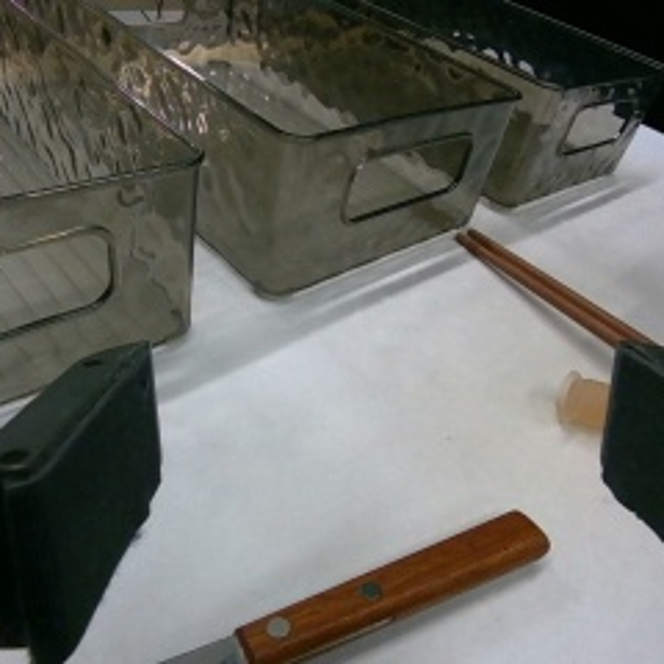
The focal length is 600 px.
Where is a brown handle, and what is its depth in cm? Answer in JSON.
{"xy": [496, 546], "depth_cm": 18.0}
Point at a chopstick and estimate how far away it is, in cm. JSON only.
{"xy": [576, 308], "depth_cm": 28.8}
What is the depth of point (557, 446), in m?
0.23
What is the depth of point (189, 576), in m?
0.17
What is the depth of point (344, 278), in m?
0.29
